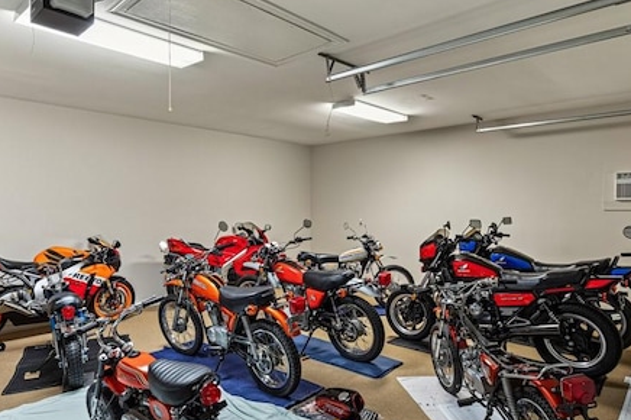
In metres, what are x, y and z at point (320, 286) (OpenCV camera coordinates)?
(0.03, 0.66, 3.48)

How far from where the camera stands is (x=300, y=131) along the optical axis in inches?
257

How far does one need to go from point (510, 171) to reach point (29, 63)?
584 centimetres

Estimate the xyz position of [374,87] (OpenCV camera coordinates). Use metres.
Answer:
(0.55, -1.18, 3.95)

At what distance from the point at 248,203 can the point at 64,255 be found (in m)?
3.16

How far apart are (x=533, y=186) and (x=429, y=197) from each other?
1473 mm

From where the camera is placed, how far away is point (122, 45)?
8.95ft

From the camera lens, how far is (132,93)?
420cm

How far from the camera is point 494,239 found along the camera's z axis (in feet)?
14.4

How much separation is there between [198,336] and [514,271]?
2.88m

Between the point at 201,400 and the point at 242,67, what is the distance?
267 centimetres

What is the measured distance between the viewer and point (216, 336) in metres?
3.09

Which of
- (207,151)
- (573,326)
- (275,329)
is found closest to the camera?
(275,329)

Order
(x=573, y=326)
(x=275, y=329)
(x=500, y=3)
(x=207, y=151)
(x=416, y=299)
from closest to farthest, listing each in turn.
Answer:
(x=500, y=3)
(x=275, y=329)
(x=573, y=326)
(x=416, y=299)
(x=207, y=151)

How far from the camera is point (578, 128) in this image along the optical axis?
538 cm

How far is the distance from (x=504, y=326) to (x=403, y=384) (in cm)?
89

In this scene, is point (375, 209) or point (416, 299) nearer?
point (416, 299)

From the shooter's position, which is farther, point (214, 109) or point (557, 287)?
point (214, 109)

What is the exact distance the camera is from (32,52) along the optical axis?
3.04m

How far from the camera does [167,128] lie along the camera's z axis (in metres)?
5.81

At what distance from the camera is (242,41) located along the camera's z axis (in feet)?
9.08

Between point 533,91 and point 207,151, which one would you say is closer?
point 533,91

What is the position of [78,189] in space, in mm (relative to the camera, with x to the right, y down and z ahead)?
(-3035, -269, 4908)
